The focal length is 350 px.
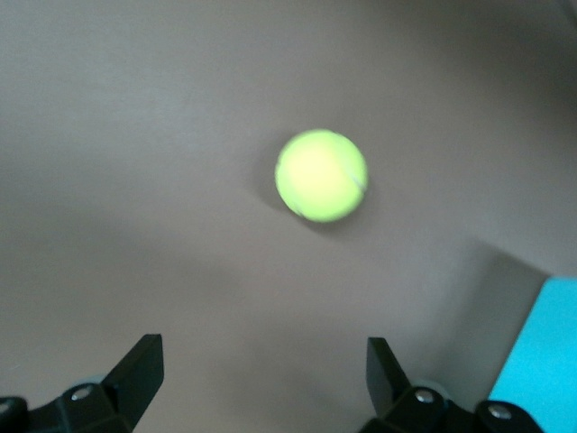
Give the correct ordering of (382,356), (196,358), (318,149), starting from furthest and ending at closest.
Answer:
(196,358) > (318,149) > (382,356)

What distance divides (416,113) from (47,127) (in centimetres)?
31.3

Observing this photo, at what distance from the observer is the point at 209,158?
0.960 ft

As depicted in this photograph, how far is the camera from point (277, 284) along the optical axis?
0.292 m

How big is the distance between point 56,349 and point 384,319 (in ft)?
0.903

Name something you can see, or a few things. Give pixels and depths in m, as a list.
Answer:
- bin [550,362]: 0.251 m
- ball [322,176]: 0.250 m

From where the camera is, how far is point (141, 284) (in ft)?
0.951

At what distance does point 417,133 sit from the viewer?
29.6 centimetres

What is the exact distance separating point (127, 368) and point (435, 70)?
0.309m

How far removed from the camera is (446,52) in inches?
11.72

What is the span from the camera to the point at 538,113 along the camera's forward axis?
0.978ft

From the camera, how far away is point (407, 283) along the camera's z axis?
0.964 feet

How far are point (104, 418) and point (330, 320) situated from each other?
8.55 inches

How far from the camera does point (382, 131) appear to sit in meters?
0.296

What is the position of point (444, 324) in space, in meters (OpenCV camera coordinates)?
(0.130, 0.090, 0.294)

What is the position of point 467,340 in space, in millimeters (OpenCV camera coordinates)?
(150, 104, 294)

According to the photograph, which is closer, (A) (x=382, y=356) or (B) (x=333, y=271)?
(A) (x=382, y=356)
